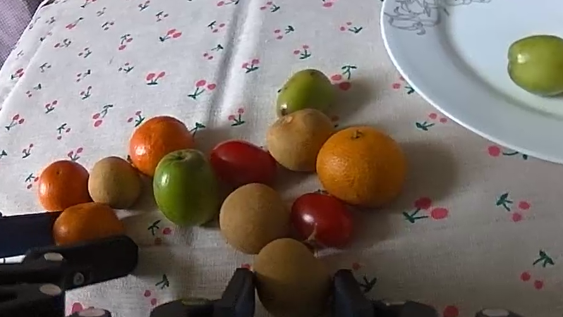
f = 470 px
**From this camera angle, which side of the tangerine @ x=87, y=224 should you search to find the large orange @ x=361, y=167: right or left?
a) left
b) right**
b

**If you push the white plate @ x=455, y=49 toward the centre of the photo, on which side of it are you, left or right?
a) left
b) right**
b

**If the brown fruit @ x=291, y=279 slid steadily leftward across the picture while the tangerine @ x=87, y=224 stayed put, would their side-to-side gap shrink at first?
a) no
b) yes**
b

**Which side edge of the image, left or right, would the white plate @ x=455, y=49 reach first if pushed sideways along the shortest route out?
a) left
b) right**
b

